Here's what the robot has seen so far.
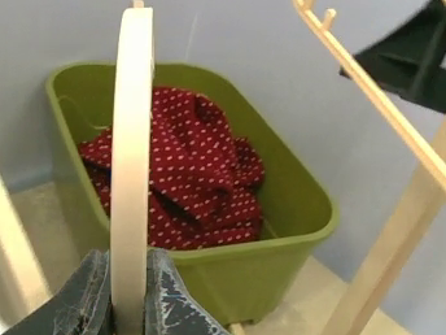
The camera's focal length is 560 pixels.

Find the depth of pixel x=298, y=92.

83.4cm

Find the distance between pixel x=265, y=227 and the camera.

76.2cm

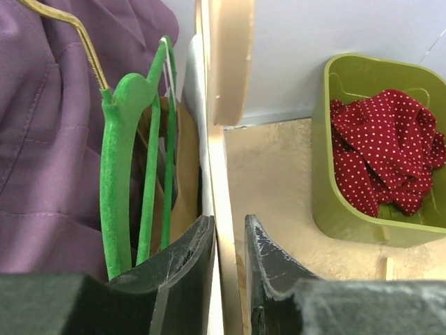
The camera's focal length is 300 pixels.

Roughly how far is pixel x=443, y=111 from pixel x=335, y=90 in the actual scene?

23.0cm

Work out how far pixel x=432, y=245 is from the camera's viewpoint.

59.8cm

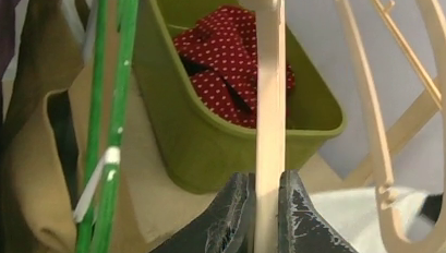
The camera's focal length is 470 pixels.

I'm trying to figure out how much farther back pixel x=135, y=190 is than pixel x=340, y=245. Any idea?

61.1cm

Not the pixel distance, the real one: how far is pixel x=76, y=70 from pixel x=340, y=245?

27.6cm

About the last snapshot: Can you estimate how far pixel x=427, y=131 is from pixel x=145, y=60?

51.4cm

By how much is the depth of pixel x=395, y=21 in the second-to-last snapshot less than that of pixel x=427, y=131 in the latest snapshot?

23.9cm

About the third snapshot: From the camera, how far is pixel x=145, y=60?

78.2cm

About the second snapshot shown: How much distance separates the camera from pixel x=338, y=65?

62.8cm

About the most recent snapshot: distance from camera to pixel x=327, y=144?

97.0cm

